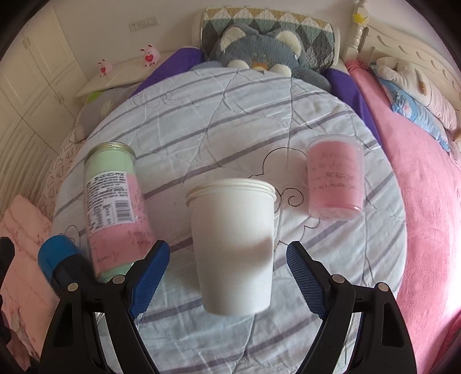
- width (the white paper cup at pixel (x=232, y=247)): 6.0 cm
- the grey plush cat at pixel (x=259, y=51) or the small pink cup at pixel (x=334, y=181) in front: The small pink cup
